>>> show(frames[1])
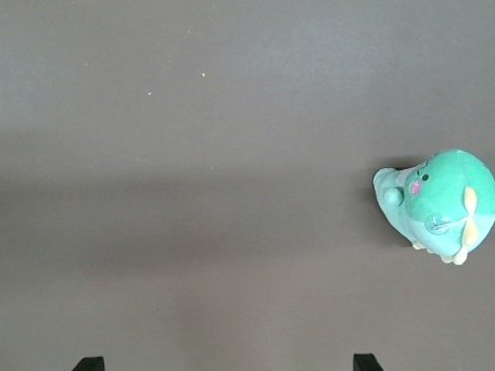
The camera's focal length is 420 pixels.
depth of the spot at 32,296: 27.2 inches.
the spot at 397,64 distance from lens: 23.4 inches.
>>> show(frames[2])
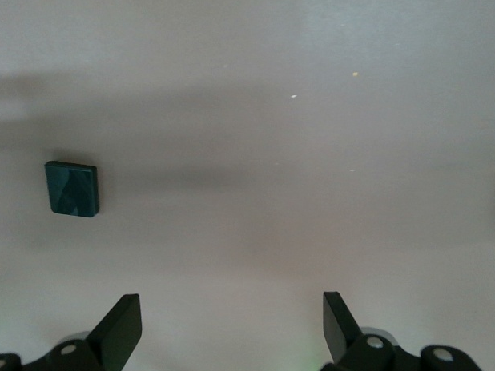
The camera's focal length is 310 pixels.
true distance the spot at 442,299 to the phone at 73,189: 24.8 inches.
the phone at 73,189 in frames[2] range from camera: 18.6 inches.
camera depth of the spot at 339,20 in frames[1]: 23.1 inches.
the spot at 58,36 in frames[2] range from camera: 16.0 inches.
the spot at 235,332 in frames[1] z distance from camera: 27.0 inches.
